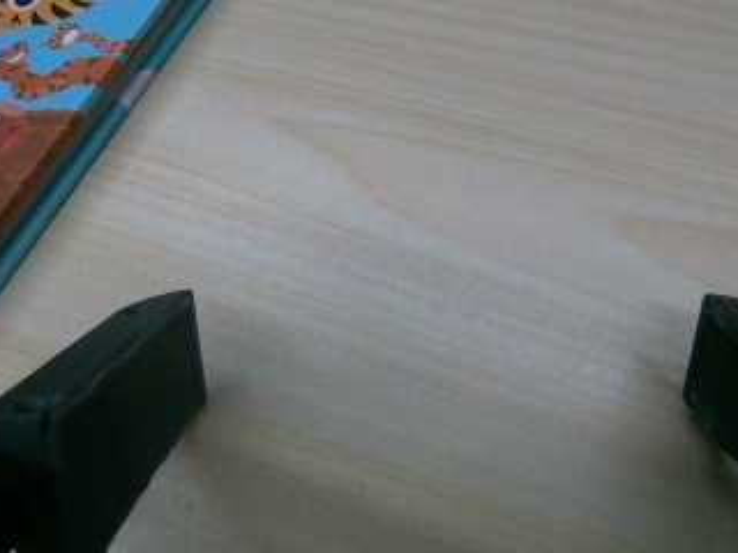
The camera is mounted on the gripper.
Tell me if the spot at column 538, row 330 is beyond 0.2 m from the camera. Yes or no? No.
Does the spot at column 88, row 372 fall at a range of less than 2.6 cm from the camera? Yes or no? No.
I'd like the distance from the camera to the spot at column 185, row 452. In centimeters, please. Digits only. 9.7
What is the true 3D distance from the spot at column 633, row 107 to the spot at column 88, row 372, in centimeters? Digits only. 13.6
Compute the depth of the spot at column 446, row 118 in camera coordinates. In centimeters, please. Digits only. 13.0
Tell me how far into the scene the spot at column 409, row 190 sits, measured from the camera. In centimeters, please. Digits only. 12.1
